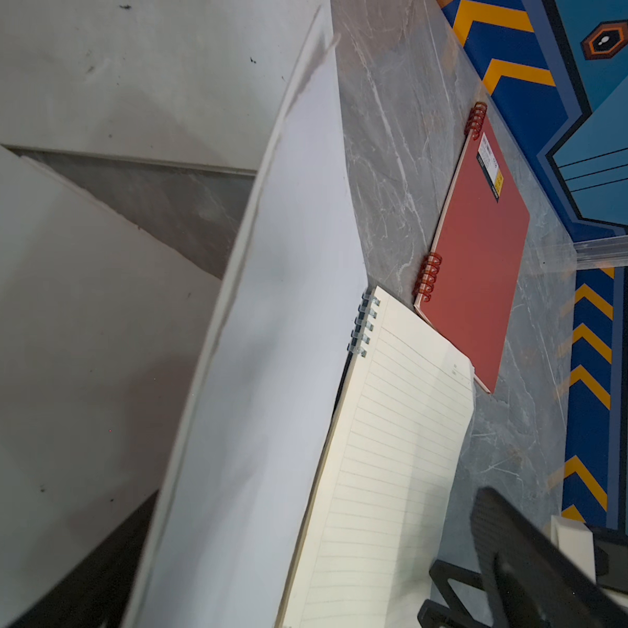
**Question:** Scanning this photo from top to bottom, which do you reach first, the red notebook @ column 466, row 286 or the lined page @ column 406, row 404?
**Answer:** the red notebook

**Question:** Does a band rising from the image's bottom edge touch the label @ column 486, row 158 before it touches the lined page @ column 406, row 404?
**Answer:** no

